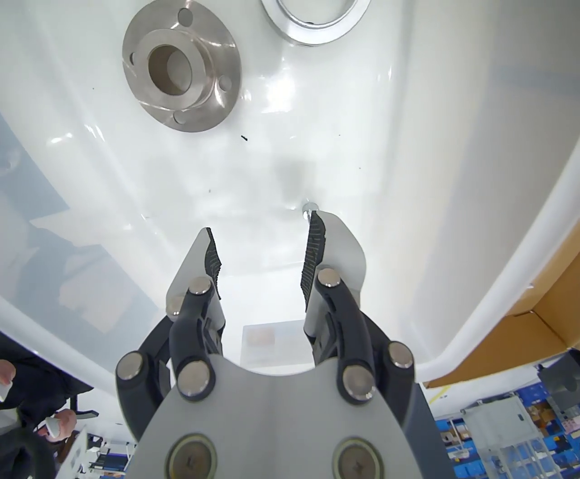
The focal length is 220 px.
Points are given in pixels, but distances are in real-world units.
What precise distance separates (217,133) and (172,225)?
0.264ft

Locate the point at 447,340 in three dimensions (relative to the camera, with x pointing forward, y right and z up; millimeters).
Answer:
(110, 92, -58)

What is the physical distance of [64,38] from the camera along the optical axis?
9.5cm

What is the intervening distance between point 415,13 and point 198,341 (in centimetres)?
16.8

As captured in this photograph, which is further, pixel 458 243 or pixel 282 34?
pixel 458 243

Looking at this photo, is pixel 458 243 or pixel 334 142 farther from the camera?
pixel 458 243

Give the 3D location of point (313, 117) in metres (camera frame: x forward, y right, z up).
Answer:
(0.123, 0.021, 0.066)

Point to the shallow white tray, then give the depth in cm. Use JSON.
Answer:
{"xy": [499, 290], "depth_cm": 7.5}

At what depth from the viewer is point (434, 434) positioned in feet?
2.288

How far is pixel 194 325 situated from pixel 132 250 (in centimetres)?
14.4

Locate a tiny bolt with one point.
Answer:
[310, 209]

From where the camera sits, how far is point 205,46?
9.4cm

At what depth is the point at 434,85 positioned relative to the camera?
0.370 feet

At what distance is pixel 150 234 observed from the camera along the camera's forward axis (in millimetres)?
172

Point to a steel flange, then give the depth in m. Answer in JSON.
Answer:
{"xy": [181, 75], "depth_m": 0.097}

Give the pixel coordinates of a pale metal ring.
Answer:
[315, 17]

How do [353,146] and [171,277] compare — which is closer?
[353,146]

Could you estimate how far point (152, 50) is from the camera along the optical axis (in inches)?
3.31

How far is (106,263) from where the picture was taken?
0.181 metres

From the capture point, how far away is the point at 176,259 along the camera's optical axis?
0.625ft

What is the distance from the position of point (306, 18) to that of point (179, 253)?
0.581 feet
